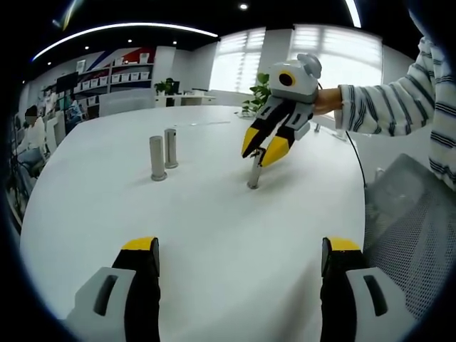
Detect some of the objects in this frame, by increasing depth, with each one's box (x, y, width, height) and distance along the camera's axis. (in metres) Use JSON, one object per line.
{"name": "green potted plant", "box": [242, 73, 29, 44], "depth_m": 0.816}
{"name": "white window blind", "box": [209, 28, 56, 65], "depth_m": 3.014}
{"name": "white storage bin", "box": [140, 71, 10, 9], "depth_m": 3.365}
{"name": "white desk", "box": [155, 95, 61, 13], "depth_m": 3.488}

